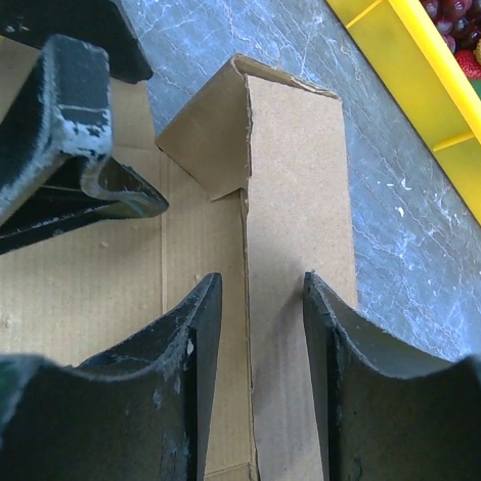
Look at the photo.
is the yellow tray at column 388, row 25 left of your jaws?
Answer:
No.
To get the cardboard at column 259, row 215 onto the yellow tray at column 388, row 25, is the required image direction down or up?
Answer:
Up.
If the robot picked up the cardboard at column 259, row 215, which horizontal direction would it need to carry it to reach the yellow tray at column 388, row 25?
Answer:
Right.
Moving the yellow tray at column 388, row 25 so it sits at the cardboard at column 259, row 215: farther from the camera, or closer to the camera?
Answer:
Closer.
